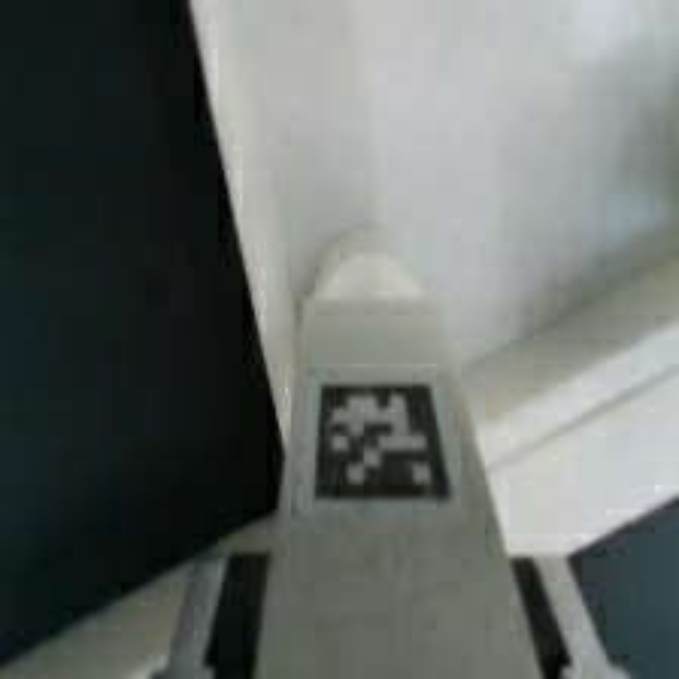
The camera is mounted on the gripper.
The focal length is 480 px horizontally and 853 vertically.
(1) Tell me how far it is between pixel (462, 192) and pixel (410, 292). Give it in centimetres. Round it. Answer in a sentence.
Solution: Between pixel (462, 192) and pixel (410, 292), the distance is 3 cm.
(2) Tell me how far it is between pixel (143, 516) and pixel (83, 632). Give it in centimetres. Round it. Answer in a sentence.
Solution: Between pixel (143, 516) and pixel (83, 632), the distance is 3 cm.
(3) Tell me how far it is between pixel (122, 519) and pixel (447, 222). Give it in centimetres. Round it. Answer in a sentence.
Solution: Between pixel (122, 519) and pixel (447, 222), the distance is 12 cm.
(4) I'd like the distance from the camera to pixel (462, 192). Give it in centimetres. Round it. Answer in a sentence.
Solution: Pixel (462, 192) lies at roughly 14 cm from the camera.
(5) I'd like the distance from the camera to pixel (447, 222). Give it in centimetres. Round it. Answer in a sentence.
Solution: The depth at pixel (447, 222) is 15 cm.
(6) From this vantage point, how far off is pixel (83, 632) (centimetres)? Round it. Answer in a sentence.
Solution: The estimated depth of pixel (83, 632) from the camera is 16 cm.
